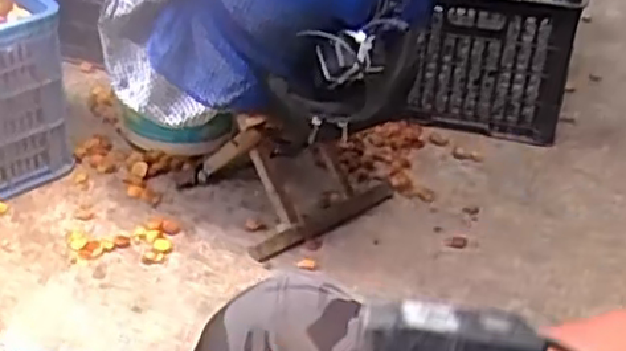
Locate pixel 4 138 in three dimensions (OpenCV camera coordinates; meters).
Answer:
(-0.521, -0.063, 1.374)

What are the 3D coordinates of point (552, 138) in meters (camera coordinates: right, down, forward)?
(0.468, -0.073, 1.699)

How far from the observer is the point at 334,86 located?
3.765 ft

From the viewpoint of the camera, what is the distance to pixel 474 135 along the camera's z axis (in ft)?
5.51

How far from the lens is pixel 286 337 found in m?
0.49

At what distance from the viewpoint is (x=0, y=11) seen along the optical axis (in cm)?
134.2

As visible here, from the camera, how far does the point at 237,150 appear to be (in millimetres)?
1369

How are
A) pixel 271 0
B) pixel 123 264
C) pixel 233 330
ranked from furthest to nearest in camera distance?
pixel 123 264 → pixel 271 0 → pixel 233 330

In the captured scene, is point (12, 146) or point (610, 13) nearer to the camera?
point (12, 146)

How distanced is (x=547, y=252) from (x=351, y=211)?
31.4 cm

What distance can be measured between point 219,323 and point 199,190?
3.118ft

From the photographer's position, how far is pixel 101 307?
3.965ft

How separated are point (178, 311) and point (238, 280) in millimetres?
117

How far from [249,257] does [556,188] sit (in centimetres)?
56.4

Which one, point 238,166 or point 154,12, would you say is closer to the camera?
point 154,12

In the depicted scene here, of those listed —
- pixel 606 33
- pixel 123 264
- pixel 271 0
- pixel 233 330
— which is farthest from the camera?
pixel 606 33

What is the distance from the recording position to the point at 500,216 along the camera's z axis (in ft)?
4.71

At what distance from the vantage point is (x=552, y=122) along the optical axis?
5.497 ft

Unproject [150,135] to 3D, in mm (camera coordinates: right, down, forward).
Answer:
(-311, -76, 1576)

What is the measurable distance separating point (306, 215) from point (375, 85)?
32.5 cm

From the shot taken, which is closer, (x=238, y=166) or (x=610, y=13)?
(x=238, y=166)

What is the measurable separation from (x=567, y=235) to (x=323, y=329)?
0.97 metres

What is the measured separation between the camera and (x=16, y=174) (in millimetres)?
1416
